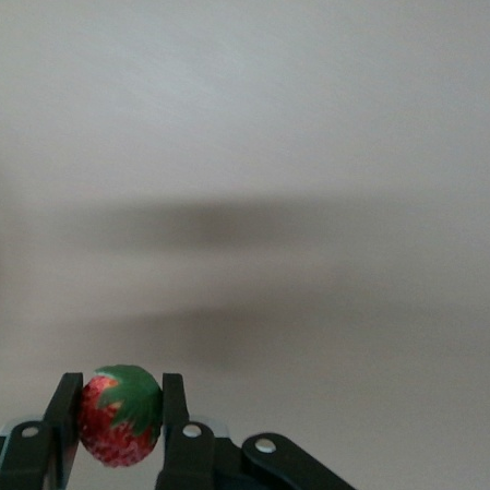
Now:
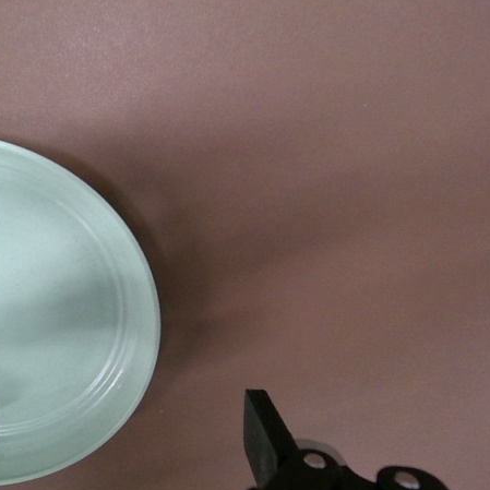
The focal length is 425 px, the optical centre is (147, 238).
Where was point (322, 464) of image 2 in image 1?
on the gripper
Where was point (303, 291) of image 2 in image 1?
[96, 324]
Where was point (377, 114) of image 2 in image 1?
[187, 191]
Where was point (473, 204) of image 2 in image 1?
[264, 301]
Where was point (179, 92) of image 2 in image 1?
[25, 121]
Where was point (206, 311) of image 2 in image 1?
[11, 310]
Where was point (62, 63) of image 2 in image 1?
out of view
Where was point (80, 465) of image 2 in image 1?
out of view
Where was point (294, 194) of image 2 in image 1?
[102, 236]
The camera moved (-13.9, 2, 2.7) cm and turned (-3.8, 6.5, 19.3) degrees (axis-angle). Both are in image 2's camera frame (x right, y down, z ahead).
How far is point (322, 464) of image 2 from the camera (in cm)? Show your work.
Same point in image 1: it moves with the camera, so can't triangulate
Estimated depth ≈ 10.2 cm
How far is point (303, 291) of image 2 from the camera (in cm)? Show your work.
Same point in image 1: (96, 324)
Lens distortion: small
Without the rotation = (96, 324) rotated by (3.8, -6.5, -19.3) degrees = (75, 317)
Shift in x = 75 - 303 = -228 px
Pixels from centre = 75 - 147 = -72 px
Depth = (focal length * move right - pixels from centre * move ahead) / shift = (425 * (-13.9) - (-72) * 2.7) / (-228) = (-5907.5 - (-194.4)) / (-228) = -5713.1 / (-228) = 25.1 cm
